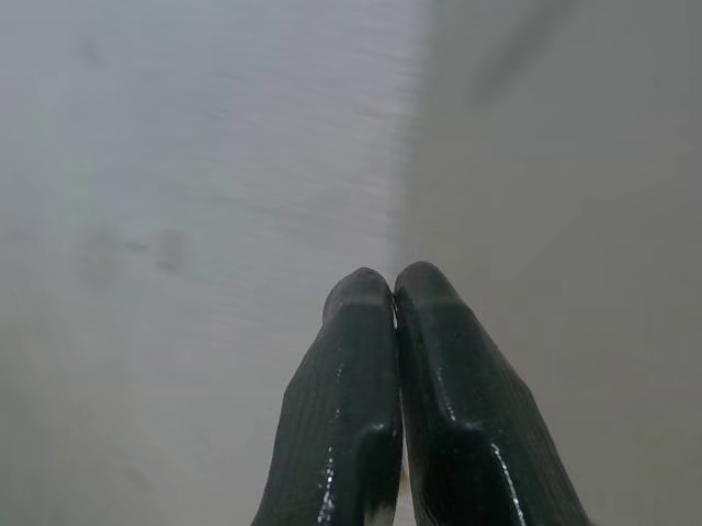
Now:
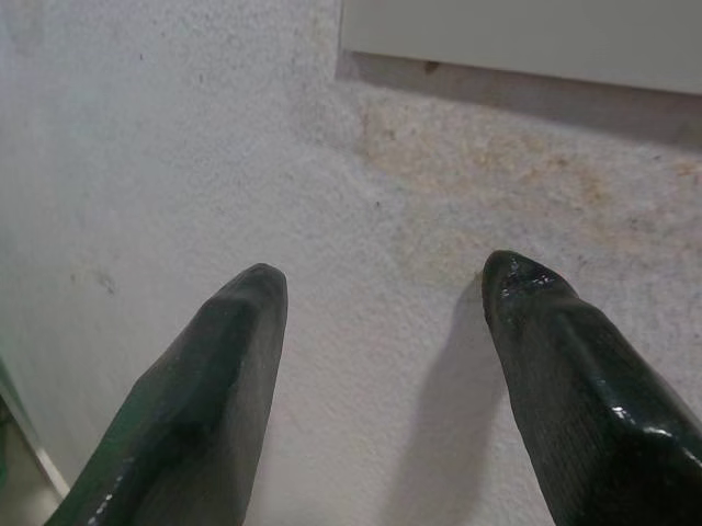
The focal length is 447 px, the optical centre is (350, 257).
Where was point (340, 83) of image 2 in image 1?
hidden
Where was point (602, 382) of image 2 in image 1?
on the gripper
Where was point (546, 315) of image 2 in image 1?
on the gripper
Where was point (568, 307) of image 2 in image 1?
on the gripper
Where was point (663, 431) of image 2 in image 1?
on the gripper
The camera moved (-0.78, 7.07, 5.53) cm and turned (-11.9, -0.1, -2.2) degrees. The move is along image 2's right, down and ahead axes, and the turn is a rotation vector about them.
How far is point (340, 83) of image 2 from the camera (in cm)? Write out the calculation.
Same point in image 1: hidden, so can't triangulate
Depth by eye ≈ 12.5 cm
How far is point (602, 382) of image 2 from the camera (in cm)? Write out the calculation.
Same point in image 1: it moves with the camera, so can't triangulate
Depth by eye ≈ 6.1 cm
